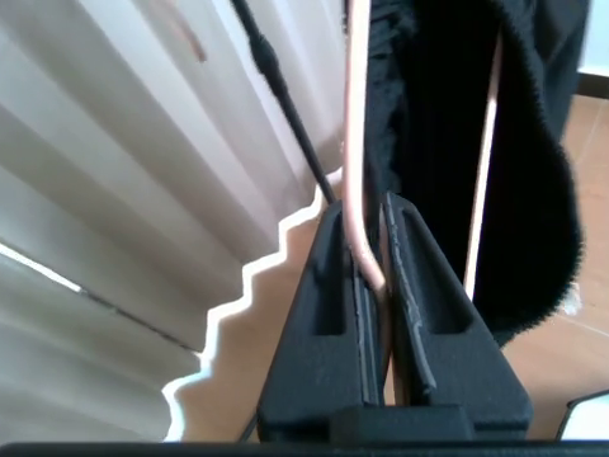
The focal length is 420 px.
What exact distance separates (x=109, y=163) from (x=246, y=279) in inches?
24.98

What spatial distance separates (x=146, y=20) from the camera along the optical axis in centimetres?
91.2

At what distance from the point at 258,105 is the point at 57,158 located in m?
0.554

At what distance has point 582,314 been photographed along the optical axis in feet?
3.272

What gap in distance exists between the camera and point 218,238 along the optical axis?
1.290 metres

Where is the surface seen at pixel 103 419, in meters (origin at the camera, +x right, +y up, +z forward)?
(-0.534, -0.511, 1.137)

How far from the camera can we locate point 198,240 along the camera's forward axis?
122.5 centimetres

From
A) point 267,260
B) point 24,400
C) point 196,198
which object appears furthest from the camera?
point 267,260

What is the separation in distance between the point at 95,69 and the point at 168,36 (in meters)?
0.183

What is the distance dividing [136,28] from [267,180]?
0.590m

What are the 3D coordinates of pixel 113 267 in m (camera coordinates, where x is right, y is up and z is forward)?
(-0.459, -0.094, 1.035)

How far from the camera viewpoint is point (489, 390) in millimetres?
82

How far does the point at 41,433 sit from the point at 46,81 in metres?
0.788

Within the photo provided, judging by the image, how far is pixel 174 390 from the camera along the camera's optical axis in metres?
1.320

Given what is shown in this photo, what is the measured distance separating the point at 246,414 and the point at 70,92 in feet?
3.026

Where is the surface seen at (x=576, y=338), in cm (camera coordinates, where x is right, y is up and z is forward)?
(68.3, -27.6, 97.2)

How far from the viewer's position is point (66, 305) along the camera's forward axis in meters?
0.956

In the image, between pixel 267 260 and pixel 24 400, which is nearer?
pixel 24 400

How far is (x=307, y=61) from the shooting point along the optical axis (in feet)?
4.292

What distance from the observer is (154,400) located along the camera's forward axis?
1.260 meters

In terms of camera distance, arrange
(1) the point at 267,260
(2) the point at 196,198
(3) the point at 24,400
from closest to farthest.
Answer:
(3) the point at 24,400
(2) the point at 196,198
(1) the point at 267,260

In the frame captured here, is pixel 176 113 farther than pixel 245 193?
No
